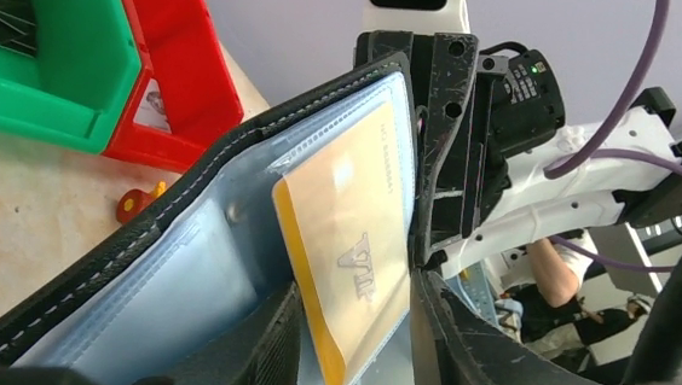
Tell me how much more distant the spot at (96, 88) is than the spot at (439, 328). [centimetres]

24.9

Depth reading at the holder located at (194, 275) in centimetres?

11.4

Camera-to-spot at (532, 216) range in centimetres?

50.4

Okay, the spot at (106, 43) versus the spot at (168, 255): which one's closer to the camera?

spot at (168, 255)

Does the spot at (382, 67) appear deeper in the image than the spot at (304, 307)?

Yes.

If I drew a straight line from the spot at (96, 88) to the holder located at (194, 275), how long would it be in centimetres?

28.3

